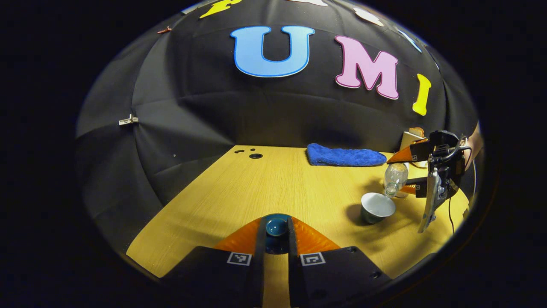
[request] Range to the cup near (376, 206)? No need to be exact. Reply in plain English.
[reply] The cup near (376, 206) sits 21 centimeters from the camera.
[request] How far away does the lid near (276, 226) sit from the point where this was shot? No need to be exact. Reply in plain English.
[reply] From the lens, the lid near (276, 226) is about 12 centimeters away.
[request] Checking: how far is point (172, 122) from my camera right now? No need to be exact. Reply in plain English.
[reply] The picture puts point (172, 122) at a depth of 48 centimeters.
[request] Identify the one closer to the camera: point (324, 230) or point (238, 128). Reply in plain English.
[reply] Of point (324, 230) and point (238, 128), the lower depth value goes to point (324, 230).
[request] Is it the case that point (163, 177) is closer to the camera than point (188, 239)? Return a boolean.
[reply] False
